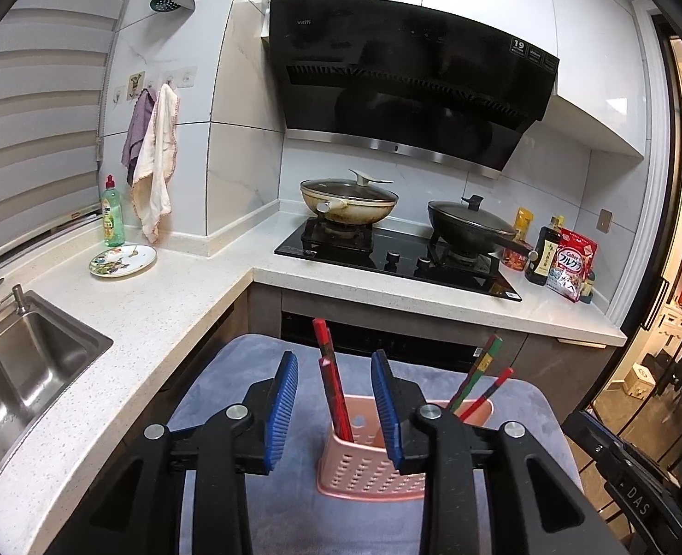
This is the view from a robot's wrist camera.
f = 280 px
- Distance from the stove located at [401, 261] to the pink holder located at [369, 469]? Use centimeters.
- approx 67.0 centimetres
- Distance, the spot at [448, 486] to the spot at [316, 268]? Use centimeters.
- About 68.6 centimetres, straight-line.
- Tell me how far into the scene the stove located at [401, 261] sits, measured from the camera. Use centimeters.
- Maybe 84.3 centimetres.
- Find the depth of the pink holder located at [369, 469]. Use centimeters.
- The camera is 23.5 centimetres from the pink holder located at [369, 469].
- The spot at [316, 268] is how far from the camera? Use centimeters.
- The camera is 72.5 centimetres from the spot at [316, 268].
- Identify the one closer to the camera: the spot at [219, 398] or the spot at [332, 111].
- The spot at [219, 398] is the nearer one.
